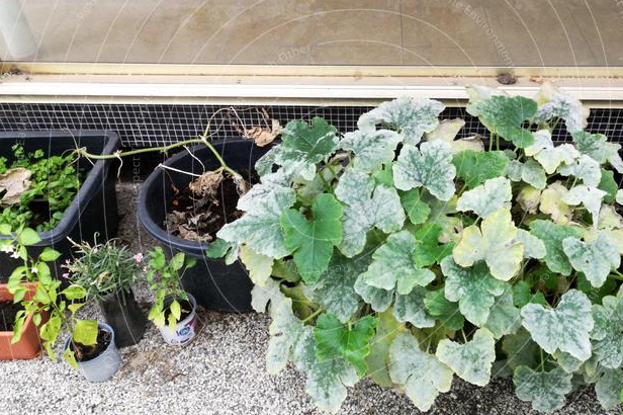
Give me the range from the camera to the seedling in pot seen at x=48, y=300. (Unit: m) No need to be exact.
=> 1.8 metres.
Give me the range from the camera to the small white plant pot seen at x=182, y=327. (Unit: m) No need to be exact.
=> 1.9 metres.
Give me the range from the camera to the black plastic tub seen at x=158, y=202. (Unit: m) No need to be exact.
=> 2.1 metres.
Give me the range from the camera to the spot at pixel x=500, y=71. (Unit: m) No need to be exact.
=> 2.3 metres.
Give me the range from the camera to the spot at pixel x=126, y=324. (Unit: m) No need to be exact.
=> 1.9 metres.
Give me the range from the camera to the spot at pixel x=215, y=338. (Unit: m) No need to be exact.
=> 2.0 metres.
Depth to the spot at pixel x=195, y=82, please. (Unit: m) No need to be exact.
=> 2.3 metres.
